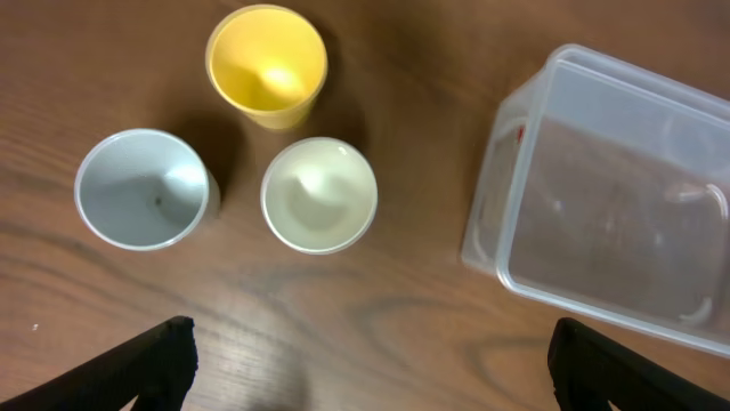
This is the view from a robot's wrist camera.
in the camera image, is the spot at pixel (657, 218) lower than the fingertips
no
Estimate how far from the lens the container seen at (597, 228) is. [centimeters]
37.4 cm
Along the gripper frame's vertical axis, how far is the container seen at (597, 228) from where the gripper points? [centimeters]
11.0 cm down
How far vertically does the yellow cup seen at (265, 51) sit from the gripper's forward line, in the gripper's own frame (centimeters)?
5.4 cm up
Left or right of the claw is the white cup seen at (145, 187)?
left
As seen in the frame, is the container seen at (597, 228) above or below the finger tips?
above
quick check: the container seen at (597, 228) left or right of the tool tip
right
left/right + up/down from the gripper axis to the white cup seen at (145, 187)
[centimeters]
18.6 cm to the left, then 4.4 cm down
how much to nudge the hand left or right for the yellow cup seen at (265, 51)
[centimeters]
8.8 cm to the left
